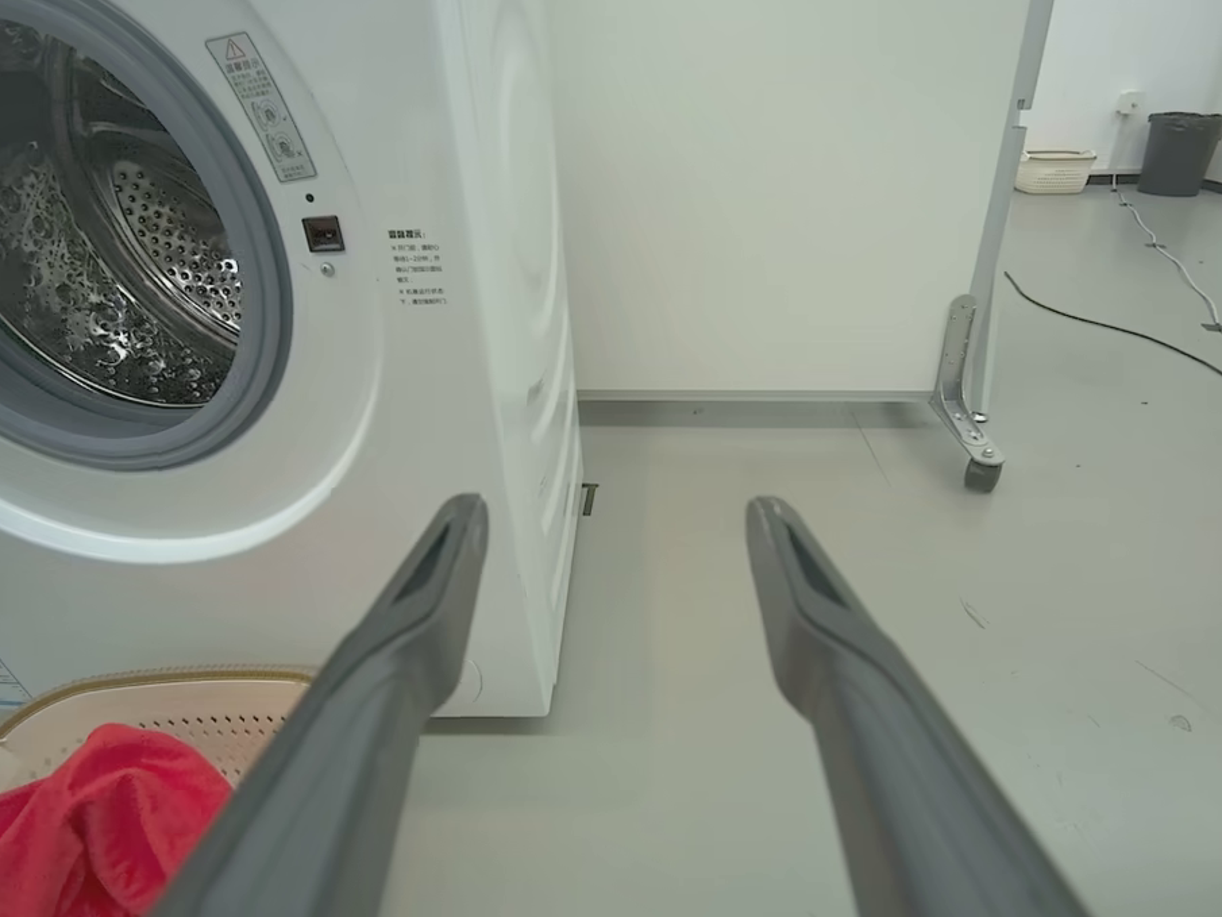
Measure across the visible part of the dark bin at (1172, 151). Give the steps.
Physical size ~ 21.3 cm
Endpoints: (1147, 147), (1210, 159)
Size in the image = sqrt((1210 - 1147)**2 + (159 - 147)**2) = 64 px
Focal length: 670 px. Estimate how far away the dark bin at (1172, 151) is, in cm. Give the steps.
Depth = focal length * physical size / size in the image = 670 * 21.3 / 64 = 223.0 cm
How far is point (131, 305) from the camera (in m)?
0.735
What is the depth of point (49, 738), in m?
0.505
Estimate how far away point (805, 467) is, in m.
0.988
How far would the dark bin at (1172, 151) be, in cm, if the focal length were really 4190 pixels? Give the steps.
Depth = focal length * physical size / size in the image = 4190 * 21.3 / 64 = 1394.5 cm
